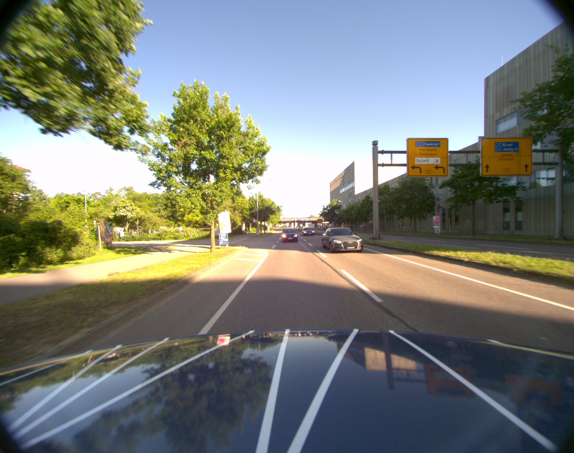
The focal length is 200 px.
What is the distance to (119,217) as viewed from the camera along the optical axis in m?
33.4

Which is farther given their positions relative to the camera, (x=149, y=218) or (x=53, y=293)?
(x=149, y=218)

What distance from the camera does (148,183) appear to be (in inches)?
413

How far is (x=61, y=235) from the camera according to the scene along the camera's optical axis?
10882 millimetres

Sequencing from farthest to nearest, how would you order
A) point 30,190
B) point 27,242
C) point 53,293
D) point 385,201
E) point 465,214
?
point 385,201 → point 465,214 → point 30,190 → point 27,242 → point 53,293

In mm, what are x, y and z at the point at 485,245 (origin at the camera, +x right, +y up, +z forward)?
(14770, -1271, 15104)

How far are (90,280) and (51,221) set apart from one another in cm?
802

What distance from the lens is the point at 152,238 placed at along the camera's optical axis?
3227 centimetres

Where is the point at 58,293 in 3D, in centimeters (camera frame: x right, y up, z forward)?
(-618, -173, 541)

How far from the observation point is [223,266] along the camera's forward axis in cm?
912

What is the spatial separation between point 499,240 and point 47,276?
3122 centimetres

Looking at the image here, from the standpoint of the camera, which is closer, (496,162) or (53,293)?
(53,293)

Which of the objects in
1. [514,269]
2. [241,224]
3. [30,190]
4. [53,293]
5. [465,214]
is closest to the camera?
[53,293]

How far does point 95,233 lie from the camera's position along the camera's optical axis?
14.0 metres

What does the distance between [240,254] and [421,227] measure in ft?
136

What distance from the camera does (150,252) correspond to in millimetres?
15282

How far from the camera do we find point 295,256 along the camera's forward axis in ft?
37.0

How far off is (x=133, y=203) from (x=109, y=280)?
3304 centimetres

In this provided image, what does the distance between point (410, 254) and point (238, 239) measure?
23.7 m

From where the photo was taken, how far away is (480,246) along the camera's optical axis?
1453 cm

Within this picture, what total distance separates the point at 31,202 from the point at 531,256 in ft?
87.9

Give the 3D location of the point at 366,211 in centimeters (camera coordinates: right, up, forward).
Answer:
(1944, 439, 4999)

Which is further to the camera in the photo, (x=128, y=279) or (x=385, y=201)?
(x=385, y=201)
